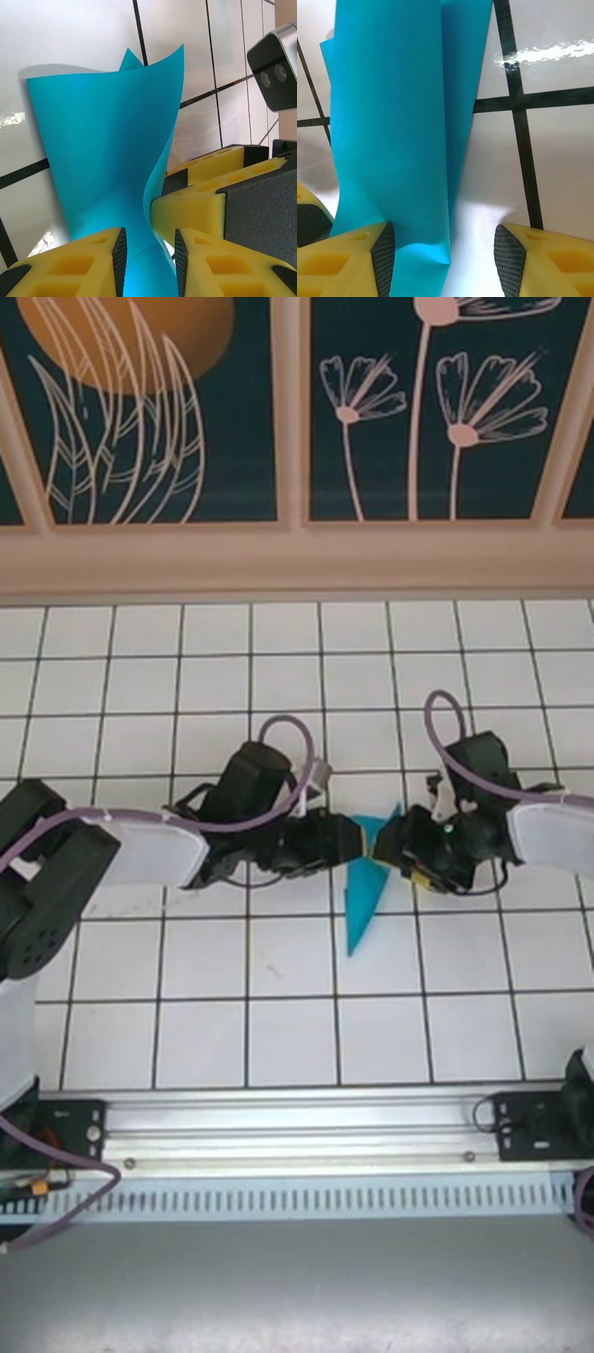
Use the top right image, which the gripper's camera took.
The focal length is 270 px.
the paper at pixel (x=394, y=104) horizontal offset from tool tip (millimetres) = 14 left
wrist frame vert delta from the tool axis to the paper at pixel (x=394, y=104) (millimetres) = 49 up
